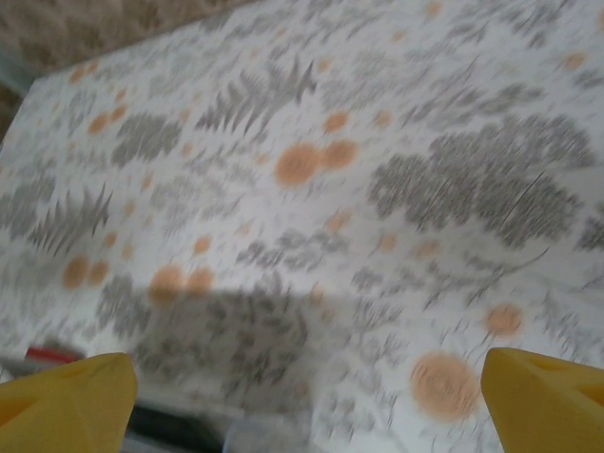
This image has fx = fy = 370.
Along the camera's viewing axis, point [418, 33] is 35 cm out.
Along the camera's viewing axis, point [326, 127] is 36 cm out.
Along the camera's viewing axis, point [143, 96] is 52 cm out.
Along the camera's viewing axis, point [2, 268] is 50 cm out.
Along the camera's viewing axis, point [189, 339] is 32 cm out.
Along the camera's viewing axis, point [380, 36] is 37 cm out.
